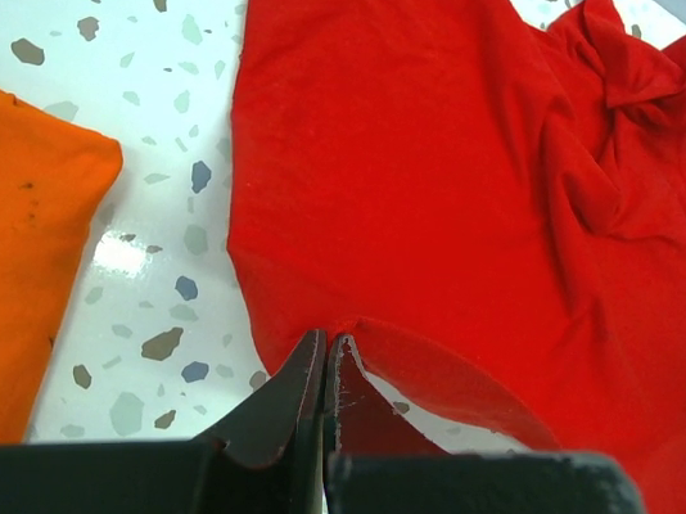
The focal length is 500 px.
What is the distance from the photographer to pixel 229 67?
0.350 meters

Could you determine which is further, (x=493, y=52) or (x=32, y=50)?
(x=493, y=52)

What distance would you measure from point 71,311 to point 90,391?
1.84 inches

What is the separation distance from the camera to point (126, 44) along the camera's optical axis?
1.077 ft

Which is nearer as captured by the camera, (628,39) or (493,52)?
(493,52)

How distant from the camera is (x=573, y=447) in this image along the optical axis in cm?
38.7

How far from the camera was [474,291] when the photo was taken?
382mm

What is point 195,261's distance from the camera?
317mm

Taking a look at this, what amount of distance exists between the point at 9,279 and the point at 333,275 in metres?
0.185

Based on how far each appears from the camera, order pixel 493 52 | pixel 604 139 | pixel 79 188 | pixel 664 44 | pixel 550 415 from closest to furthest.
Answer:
pixel 79 188 → pixel 550 415 → pixel 493 52 → pixel 604 139 → pixel 664 44

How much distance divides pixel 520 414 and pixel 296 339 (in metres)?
0.188

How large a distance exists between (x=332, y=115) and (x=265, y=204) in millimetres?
88

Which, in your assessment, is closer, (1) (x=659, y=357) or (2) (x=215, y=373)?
(2) (x=215, y=373)

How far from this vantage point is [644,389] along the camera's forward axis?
1.380 ft

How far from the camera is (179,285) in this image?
311mm

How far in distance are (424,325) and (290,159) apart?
0.496 ft

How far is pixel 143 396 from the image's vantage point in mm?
292

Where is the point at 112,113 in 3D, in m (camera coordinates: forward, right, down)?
(0.317, -0.145, -0.090)

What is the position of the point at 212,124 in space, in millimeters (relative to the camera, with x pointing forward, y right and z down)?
(338, -87, -89)

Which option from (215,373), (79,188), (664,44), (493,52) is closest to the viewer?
(79,188)

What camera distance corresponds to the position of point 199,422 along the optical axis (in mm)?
300

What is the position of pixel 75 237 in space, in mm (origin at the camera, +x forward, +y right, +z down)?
(271, -144, -11)

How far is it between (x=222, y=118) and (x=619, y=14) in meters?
0.432
